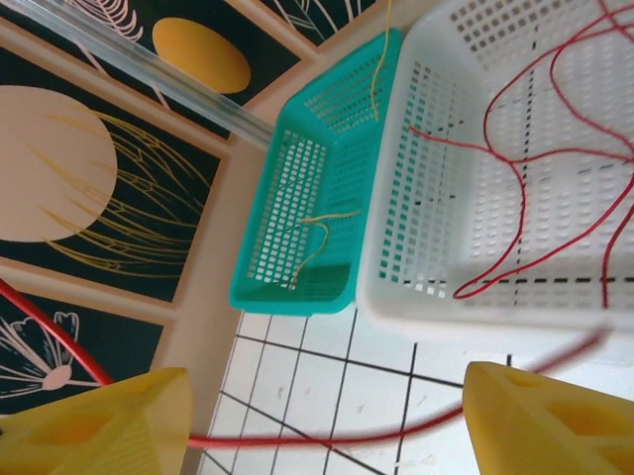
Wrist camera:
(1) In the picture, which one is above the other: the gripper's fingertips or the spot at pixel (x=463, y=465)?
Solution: The gripper's fingertips.
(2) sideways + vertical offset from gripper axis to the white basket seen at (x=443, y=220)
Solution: Right by 5.0 in, down by 3.4 in.
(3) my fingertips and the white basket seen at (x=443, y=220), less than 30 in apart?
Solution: Yes.
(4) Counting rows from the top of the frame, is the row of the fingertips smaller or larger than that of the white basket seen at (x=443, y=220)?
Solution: Larger.
